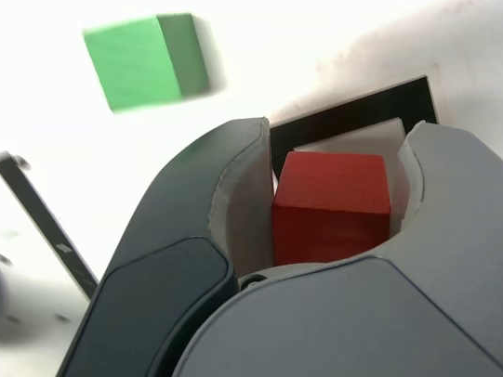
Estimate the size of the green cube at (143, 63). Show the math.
Real size ≈ 5.3 cm
Edges: (98, 74), (200, 50)
Size in the image = √((200 − 98)² + (74 − 50)²) = 105 px
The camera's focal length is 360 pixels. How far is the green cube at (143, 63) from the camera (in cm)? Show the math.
Depth = focal length × real size ÷ size in the image = 360 × 5.3 ÷ 105 = 18.2 cm
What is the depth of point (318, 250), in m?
0.13
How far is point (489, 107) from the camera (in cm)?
18.8
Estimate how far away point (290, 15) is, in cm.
18.6
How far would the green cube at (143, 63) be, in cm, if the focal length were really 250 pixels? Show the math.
Depth = focal length × real size ÷ size in the image = 250 × 5.3 ÷ 105 = 12.6 cm
